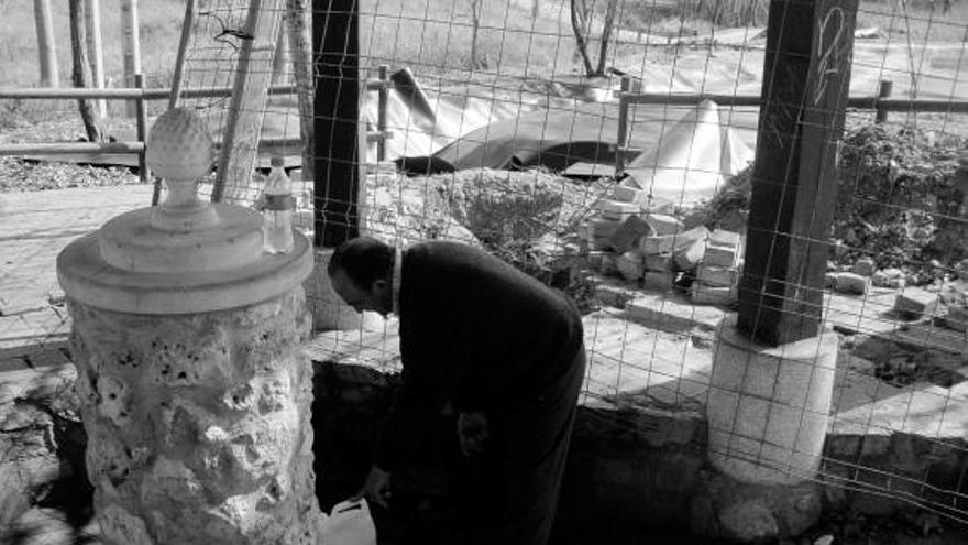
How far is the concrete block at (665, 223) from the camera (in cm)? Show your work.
Edges: (647, 223), (683, 224)
True size ≈ 24.3 cm
Apparent size = √((683 - 647)² + (224 - 223)²) = 36 px
Focal length ≈ 980 px
Distance from the camera = focal length · true size / apparent size = 980 · 24.3 / 36 = 661.5 cm
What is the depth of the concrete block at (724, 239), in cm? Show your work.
Edges: (709, 235), (743, 242)
True size ≈ 21.3 cm
Apparent size = √((743 - 709)² + (242 - 235)²) = 35 px
Distance from the camera = focal length · true size / apparent size = 980 · 21.3 / 35 = 596.4 cm
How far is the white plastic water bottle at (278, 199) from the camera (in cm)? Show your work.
Edges: (277, 156), (277, 253)
True size ≈ 31.2 cm
Apparent size = 253 - 156 = 97 px
Distance from the camera = focal length · true size / apparent size = 980 · 31.2 / 97 = 315.2 cm
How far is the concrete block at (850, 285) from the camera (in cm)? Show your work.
Edges: (835, 279), (870, 286)
True size ≈ 22.0 cm
Apparent size = √((870 - 835)² + (286 - 279)²) = 36 px
Distance from the camera = focal length · true size / apparent size = 980 · 22.0 / 36 = 598.9 cm
